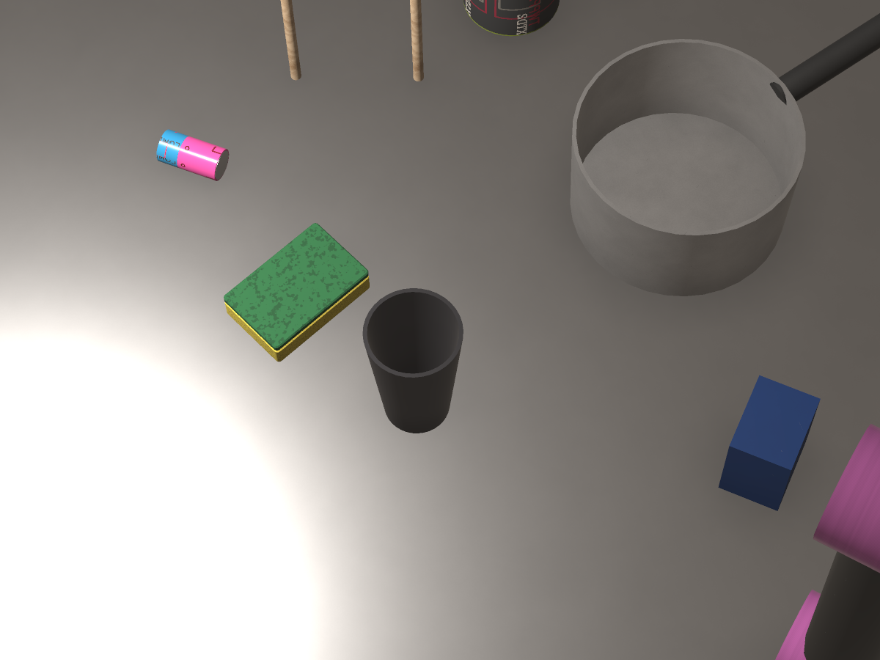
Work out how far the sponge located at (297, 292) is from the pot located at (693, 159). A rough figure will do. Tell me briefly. Roughly 33cm.
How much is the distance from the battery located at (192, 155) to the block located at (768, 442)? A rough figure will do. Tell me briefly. About 50cm.
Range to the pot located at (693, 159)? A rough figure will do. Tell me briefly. 161cm from the camera.
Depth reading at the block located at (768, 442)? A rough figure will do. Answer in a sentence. It's roughly 142cm from the lens.
